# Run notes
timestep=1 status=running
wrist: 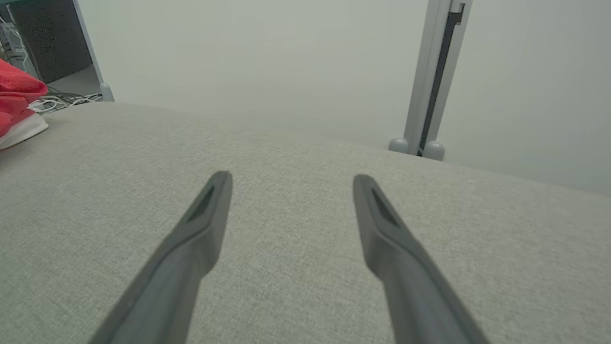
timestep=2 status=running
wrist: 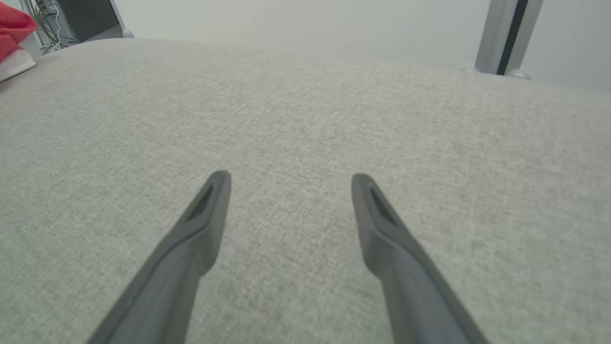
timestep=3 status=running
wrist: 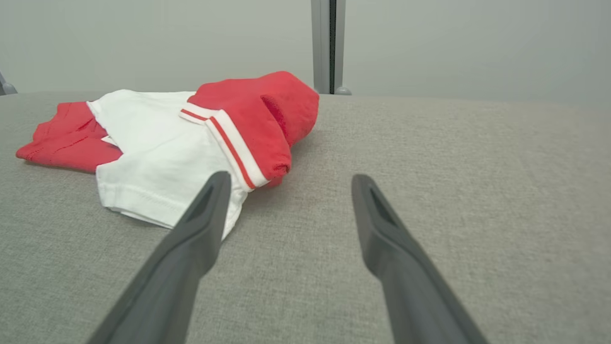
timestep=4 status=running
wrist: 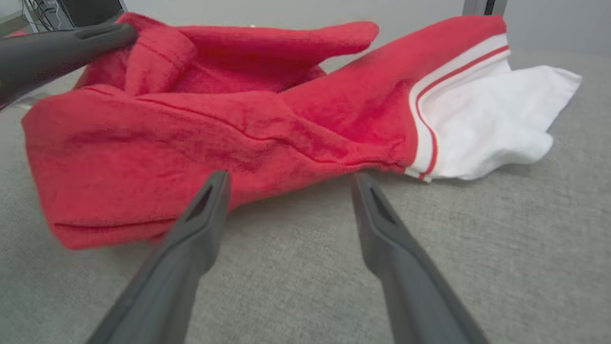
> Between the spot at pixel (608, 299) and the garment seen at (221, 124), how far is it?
17.3 cm
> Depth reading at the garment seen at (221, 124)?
13.9 cm
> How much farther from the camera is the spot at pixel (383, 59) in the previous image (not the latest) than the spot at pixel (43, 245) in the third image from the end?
51.4 cm
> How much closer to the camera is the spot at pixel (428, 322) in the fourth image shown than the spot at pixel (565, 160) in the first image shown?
50.1 cm
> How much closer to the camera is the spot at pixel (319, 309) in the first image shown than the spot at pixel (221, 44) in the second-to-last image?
48.4 cm
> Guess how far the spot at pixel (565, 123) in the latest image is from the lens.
19.3 cm
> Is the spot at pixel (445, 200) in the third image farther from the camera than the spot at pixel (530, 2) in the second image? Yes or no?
No
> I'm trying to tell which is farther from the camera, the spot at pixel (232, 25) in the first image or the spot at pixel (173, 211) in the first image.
The spot at pixel (232, 25) in the first image
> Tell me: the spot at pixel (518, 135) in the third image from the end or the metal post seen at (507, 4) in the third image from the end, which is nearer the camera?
The spot at pixel (518, 135) in the third image from the end
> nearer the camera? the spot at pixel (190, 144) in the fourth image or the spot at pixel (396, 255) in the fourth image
The spot at pixel (396, 255) in the fourth image
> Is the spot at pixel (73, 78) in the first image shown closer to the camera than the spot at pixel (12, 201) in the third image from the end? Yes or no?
No
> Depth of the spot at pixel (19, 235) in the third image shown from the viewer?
21.7 cm
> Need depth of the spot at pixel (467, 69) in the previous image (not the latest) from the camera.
62.5 cm
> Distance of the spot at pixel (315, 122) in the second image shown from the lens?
19.2 cm
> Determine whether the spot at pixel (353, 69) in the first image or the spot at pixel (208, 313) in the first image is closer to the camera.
The spot at pixel (208, 313) in the first image
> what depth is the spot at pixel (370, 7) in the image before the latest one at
59.4 cm
